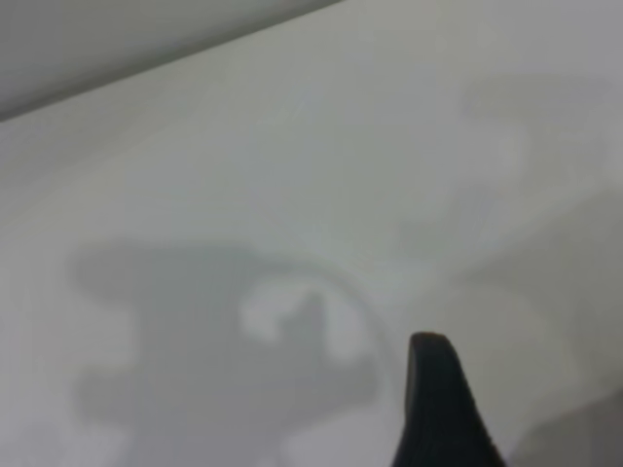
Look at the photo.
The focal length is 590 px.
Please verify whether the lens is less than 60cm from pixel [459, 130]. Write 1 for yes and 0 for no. 1
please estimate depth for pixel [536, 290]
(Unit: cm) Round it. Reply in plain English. 35cm from the camera.
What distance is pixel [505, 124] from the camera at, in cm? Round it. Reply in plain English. That's 37cm.
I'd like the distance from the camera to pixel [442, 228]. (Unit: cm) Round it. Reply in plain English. Looks like 35cm.
